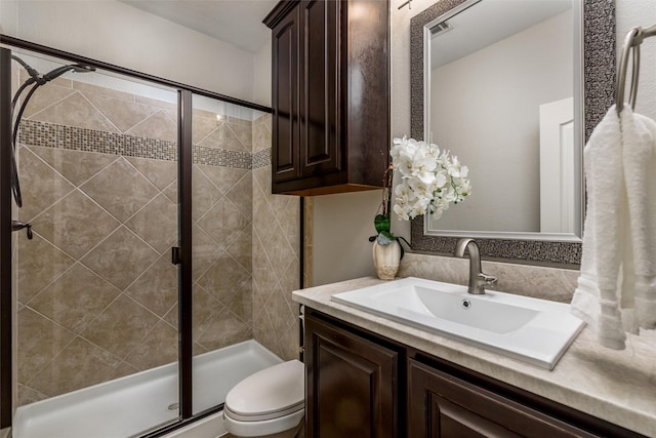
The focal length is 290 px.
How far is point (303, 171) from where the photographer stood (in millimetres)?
1313

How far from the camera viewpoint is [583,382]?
443 mm

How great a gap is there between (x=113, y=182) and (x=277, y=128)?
1.23 metres

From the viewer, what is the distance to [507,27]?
101cm

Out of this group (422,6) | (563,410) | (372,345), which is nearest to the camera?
(563,410)

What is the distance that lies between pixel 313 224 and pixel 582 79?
4.25ft

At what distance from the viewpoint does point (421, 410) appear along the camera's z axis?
0.62 meters

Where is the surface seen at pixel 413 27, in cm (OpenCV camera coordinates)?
(37, -84, 126)

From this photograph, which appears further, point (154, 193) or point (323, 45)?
point (154, 193)

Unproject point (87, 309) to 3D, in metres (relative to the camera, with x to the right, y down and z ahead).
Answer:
(-1.51, 0.57, 1.82)

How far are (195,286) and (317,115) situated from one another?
147cm

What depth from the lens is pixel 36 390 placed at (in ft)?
5.38

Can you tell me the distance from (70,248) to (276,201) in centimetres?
129

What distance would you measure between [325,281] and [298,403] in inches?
23.9

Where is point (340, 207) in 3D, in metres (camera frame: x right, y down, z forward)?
(0.07, -0.06, 1.54)

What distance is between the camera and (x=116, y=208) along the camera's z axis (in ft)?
6.25

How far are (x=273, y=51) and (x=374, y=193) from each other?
96cm

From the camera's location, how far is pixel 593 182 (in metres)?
0.48

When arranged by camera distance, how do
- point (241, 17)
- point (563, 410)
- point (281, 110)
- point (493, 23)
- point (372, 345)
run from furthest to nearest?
point (241, 17) > point (281, 110) > point (493, 23) > point (372, 345) > point (563, 410)

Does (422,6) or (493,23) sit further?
(422,6)

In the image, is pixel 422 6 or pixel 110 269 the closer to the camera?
pixel 422 6

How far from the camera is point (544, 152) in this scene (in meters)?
0.93

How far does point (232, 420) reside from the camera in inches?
46.5
